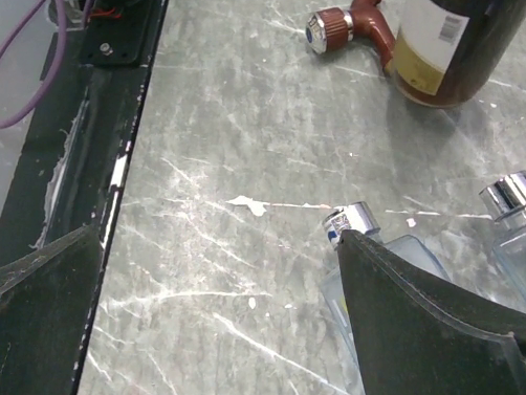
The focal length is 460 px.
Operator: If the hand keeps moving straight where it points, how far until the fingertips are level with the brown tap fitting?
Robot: around 11.5 inches
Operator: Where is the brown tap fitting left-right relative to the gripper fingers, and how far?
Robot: 3.8 inches right
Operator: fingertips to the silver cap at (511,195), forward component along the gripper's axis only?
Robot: around 4.0 inches
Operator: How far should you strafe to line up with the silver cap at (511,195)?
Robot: 7.3 inches right
